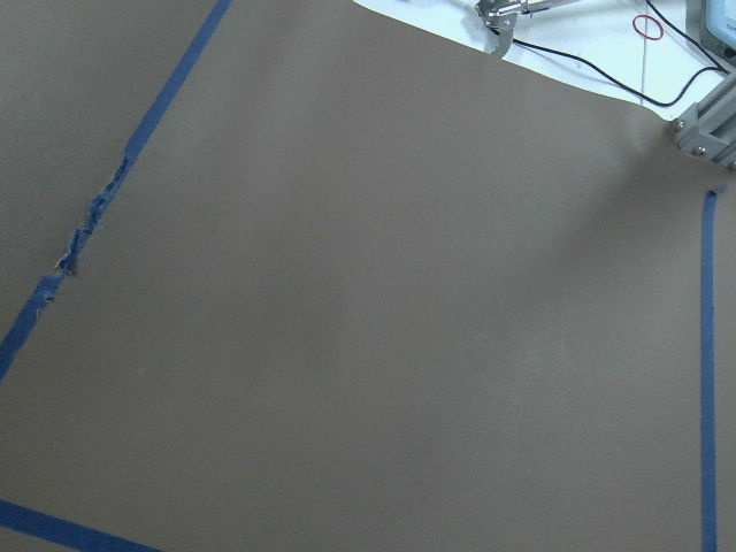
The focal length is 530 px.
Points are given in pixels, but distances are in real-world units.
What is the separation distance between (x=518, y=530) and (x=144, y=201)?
282 mm

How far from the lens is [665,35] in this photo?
25.38 inches

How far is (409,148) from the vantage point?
14.80 inches

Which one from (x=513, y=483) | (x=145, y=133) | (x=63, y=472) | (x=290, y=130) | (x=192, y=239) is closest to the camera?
(x=63, y=472)

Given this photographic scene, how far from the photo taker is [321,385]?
29.7 cm

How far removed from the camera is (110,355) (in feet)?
0.923

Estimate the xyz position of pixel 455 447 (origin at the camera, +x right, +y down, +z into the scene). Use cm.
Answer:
(4.9, 9.4, 29.8)

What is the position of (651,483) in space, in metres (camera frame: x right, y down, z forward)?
(0.165, 0.119, 0.311)

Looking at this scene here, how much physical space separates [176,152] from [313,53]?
0.130 m

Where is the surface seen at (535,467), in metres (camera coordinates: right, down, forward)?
(0.094, 0.106, 0.302)

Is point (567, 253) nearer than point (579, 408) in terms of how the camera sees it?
No

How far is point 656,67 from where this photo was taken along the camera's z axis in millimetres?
618

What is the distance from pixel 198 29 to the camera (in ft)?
1.251

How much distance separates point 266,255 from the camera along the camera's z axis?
0.322 metres

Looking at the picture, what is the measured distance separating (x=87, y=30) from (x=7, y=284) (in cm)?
18.8

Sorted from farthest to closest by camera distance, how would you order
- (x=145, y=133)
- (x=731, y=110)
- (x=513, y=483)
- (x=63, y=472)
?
(x=731, y=110) > (x=145, y=133) > (x=513, y=483) > (x=63, y=472)

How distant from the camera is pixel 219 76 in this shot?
368 millimetres

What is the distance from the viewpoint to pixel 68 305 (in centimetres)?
28.8

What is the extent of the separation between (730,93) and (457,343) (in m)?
0.275

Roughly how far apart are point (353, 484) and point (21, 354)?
0.601ft

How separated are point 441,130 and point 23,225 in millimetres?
273

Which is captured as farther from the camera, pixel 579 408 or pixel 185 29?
pixel 185 29

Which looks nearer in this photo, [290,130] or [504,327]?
[504,327]
